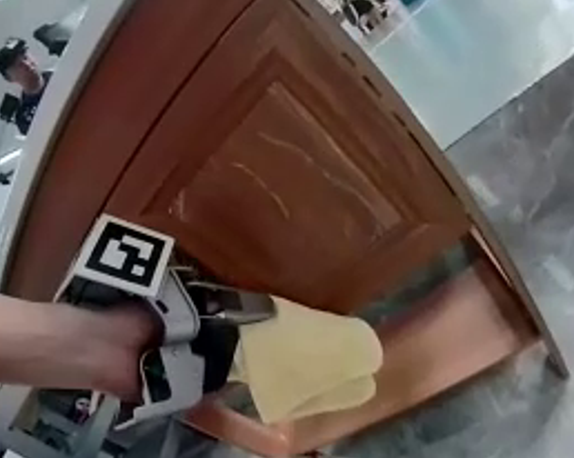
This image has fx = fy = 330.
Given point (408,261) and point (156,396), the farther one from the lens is point (408,261).
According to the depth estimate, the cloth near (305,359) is 31.9 centimetres from the camera.
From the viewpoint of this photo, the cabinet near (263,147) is 30.6 centimetres away.
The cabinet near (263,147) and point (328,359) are 21.7 centimetres apart.
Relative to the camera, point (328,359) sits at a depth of 32.5 centimetres.
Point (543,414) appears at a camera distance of 41.1 centimetres.
